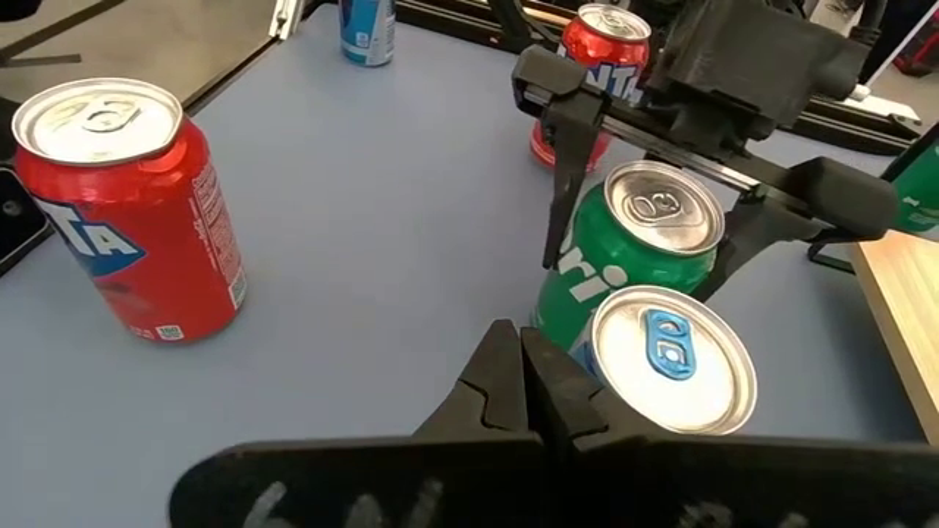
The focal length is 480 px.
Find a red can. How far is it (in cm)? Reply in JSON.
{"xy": [115, 169], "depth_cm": 17.3}
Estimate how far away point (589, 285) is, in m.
0.222
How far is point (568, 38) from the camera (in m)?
0.346
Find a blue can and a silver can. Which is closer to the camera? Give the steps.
Blue can: at (357, 28), depth ≈ 44.9 cm
Silver can: at (656, 346), depth ≈ 14.4 cm
Comparison: 14.4 < 44.9
Answer: silver can
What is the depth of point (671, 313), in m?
0.155
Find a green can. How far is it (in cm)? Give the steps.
Position in the image: (647, 225)
Edges: (568, 235), (690, 289)
Size in the image = sqrt((690 - 568)^2 + (289 - 235)^2) = 133 px
Real size ≈ 5.9 cm
Depth = focal length * real size / size in the image = 480 * 5.9 / 133 = 21.3 cm
